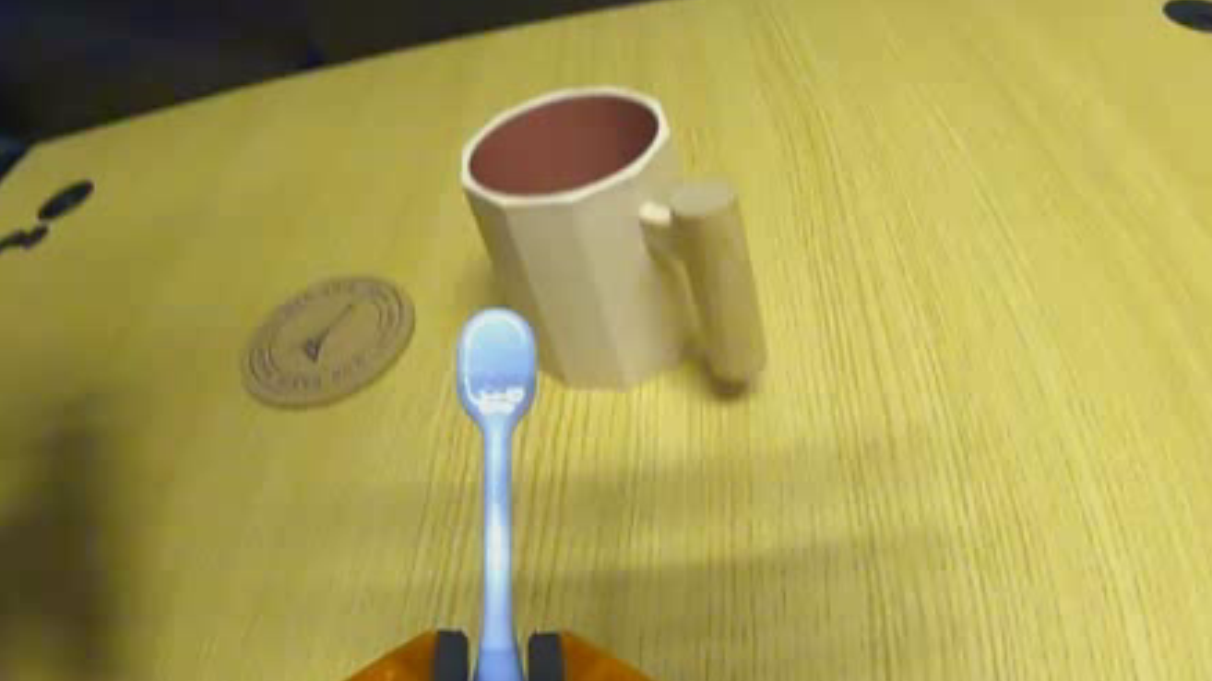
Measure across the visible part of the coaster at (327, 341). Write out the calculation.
Actual size ≈ 9.0 cm
Edges: (247, 382), (408, 301)
Size in the image = √((408 − 247)² + (382 − 301)²) = 180 px
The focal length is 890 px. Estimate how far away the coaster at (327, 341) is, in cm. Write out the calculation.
Distance = focal length × actual size ÷ size in the image = 890 × 9.0 ÷ 180 = 44.5 cm
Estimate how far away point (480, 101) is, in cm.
56.8
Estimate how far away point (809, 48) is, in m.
0.50
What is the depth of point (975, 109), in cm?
40.2
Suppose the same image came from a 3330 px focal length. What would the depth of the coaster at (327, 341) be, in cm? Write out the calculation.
Distance = focal length × actual size ÷ size in the image = 3330 × 9.0 ÷ 180 = 166.5 cm
